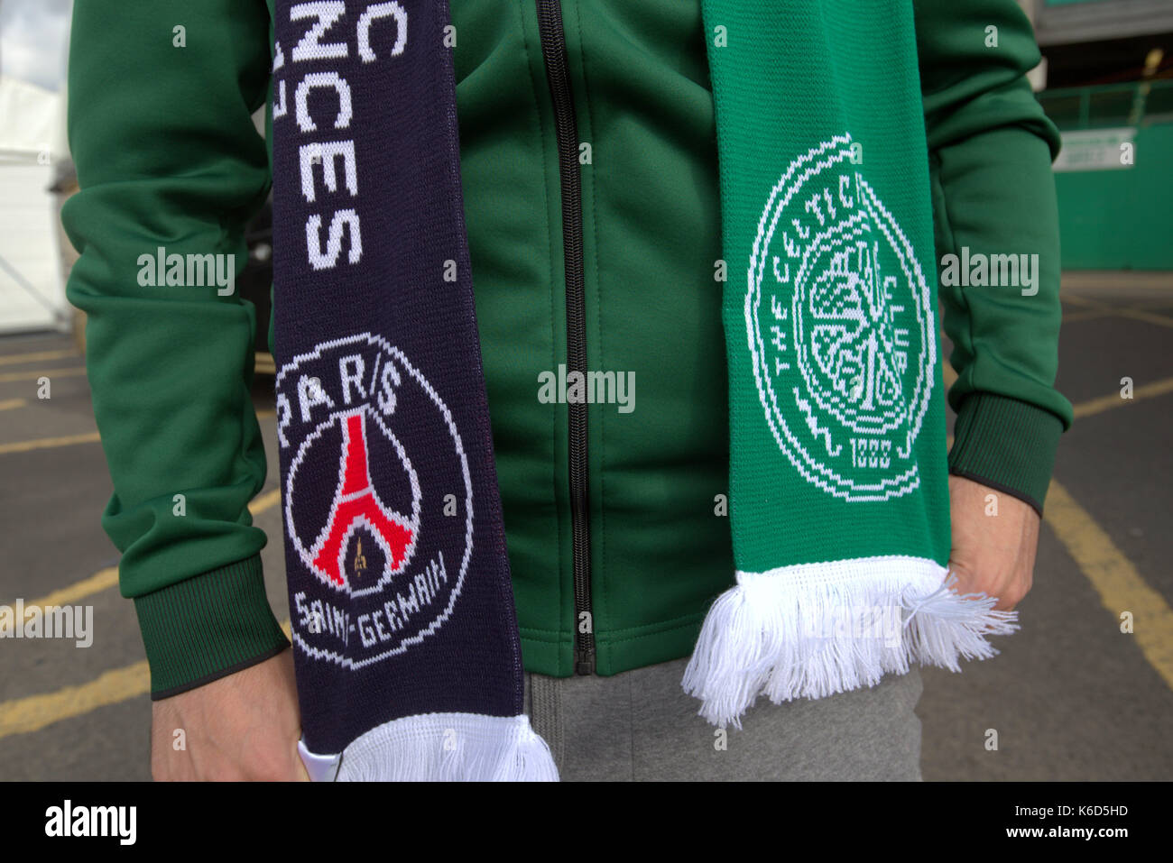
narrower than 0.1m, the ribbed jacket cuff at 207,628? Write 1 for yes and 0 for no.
1
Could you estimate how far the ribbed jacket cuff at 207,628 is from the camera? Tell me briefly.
About 0.570m from the camera.
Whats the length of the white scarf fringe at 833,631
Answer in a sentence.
That's around 0.175m.
